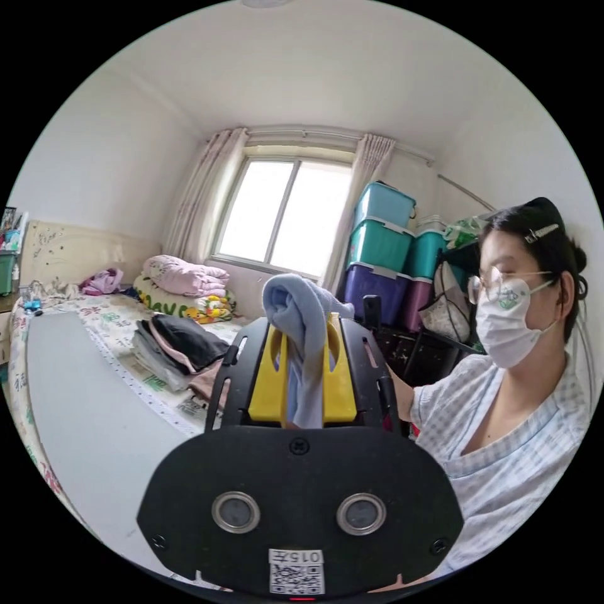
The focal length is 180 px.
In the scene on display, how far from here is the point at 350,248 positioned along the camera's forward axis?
1499mm

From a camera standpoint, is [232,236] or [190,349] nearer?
[190,349]

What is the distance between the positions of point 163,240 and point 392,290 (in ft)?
9.440

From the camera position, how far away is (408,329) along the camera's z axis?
1127 millimetres

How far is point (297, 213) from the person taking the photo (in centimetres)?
198.1

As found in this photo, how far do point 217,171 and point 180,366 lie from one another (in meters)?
2.360

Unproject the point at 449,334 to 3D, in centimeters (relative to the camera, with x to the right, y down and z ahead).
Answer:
(77.1, 14.2, 74.7)

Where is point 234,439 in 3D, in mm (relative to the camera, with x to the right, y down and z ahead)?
(-23, 43, 46)

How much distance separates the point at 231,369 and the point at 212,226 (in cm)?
241.9

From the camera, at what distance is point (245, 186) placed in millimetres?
2048

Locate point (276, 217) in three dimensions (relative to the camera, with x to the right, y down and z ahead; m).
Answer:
(-0.348, -1.115, 2.008)

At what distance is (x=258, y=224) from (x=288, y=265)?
69.5 cm

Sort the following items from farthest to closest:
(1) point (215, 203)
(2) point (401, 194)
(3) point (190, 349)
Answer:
(1) point (215, 203) → (2) point (401, 194) → (3) point (190, 349)

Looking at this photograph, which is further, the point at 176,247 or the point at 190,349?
the point at 176,247

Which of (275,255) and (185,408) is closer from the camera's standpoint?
(185,408)

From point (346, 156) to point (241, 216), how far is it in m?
1.574

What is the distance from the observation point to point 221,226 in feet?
6.850

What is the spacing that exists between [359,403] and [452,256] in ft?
3.983

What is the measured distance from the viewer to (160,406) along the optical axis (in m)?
0.418

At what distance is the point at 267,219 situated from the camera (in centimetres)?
204.5

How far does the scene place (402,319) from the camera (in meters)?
1.194

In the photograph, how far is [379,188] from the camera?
1089 mm

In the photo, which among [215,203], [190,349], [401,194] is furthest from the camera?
[215,203]
